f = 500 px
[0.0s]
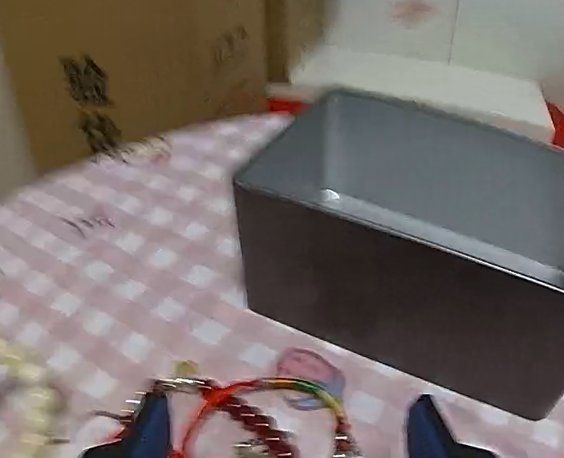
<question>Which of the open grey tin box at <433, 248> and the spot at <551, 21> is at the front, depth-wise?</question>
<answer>the open grey tin box at <433, 248></answer>
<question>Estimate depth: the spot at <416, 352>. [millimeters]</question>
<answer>approximately 177 millimeters</answer>
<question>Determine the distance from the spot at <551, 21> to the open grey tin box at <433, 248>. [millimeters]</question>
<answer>approximately 1290 millimeters</answer>
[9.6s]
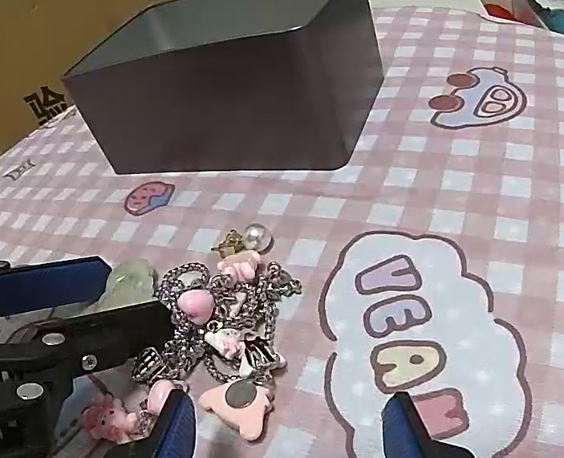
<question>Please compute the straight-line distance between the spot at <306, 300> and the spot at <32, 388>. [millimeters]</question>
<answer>approximately 94 millimeters</answer>
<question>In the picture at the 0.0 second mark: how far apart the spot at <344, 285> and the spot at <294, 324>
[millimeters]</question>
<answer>approximately 39 millimeters</answer>
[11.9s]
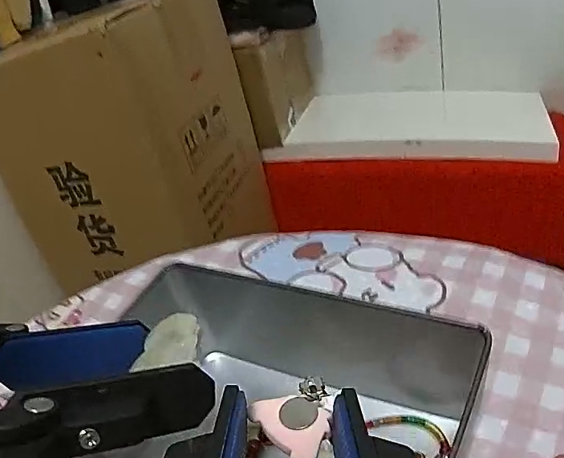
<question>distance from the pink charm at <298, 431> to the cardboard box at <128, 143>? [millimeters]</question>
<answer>approximately 717 millimeters</answer>
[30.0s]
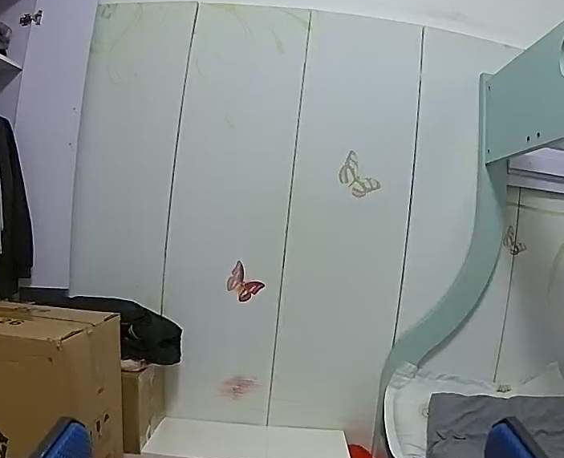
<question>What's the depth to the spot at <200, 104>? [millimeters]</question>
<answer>approximately 1616 millimeters</answer>
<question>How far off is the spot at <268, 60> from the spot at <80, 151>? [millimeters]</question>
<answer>approximately 713 millimeters</answer>
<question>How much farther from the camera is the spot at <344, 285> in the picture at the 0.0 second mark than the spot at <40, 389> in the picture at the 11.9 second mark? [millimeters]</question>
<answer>76 millimeters</answer>
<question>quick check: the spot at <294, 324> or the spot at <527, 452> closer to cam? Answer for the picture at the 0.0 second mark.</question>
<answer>the spot at <527, 452></answer>
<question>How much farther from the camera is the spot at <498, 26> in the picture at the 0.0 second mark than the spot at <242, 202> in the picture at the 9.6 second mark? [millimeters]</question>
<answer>949 millimeters</answer>
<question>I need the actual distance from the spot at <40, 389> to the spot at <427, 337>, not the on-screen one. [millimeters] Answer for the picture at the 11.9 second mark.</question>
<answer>approximately 129 millimeters</answer>
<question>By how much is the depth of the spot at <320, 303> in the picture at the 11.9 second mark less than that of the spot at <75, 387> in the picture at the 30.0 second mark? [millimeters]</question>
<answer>750 millimeters</answer>
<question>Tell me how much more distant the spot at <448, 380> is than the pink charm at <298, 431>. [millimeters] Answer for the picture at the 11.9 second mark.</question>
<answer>approximately 64 millimeters</answer>
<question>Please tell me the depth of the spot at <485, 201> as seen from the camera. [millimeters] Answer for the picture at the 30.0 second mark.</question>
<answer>approximately 1558 millimeters</answer>
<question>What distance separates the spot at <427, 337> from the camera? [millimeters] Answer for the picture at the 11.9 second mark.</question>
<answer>approximately 170 millimeters</answer>
